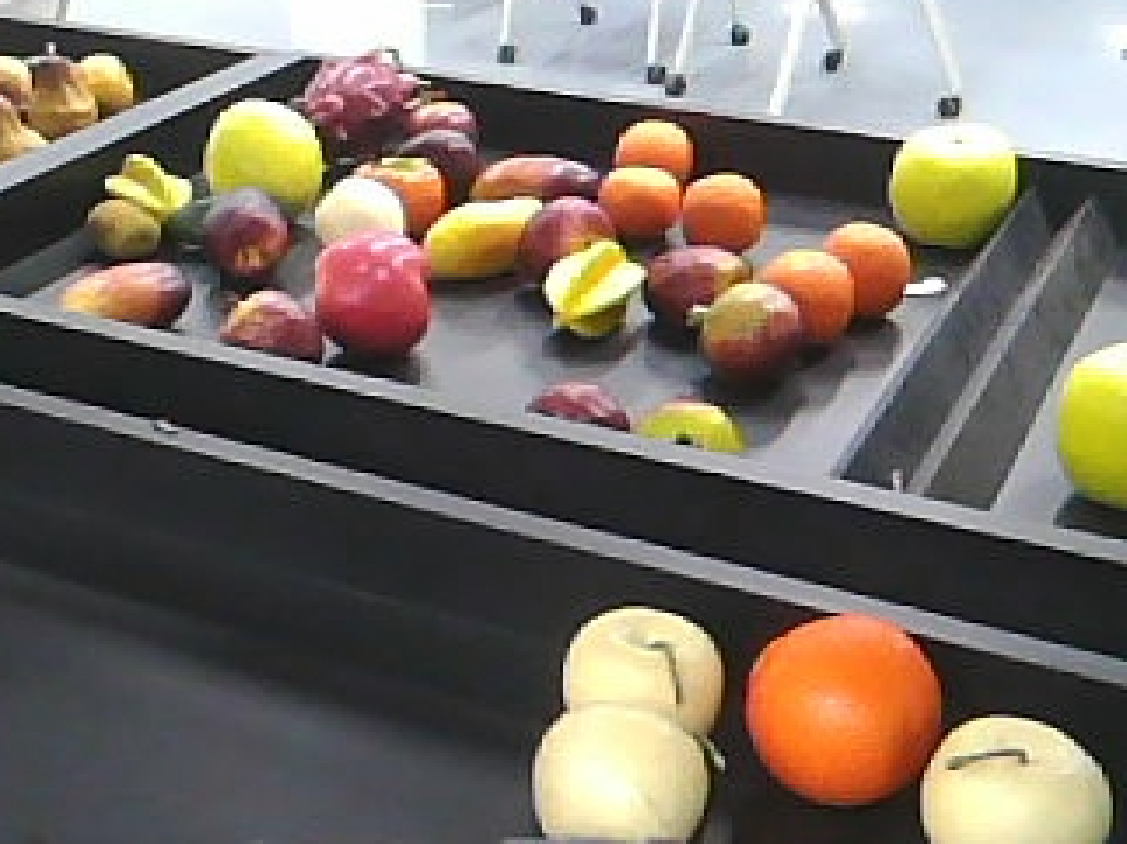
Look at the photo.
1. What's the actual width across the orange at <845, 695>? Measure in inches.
about 3.5 inches
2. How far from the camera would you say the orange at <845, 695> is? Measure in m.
about 0.814 metres
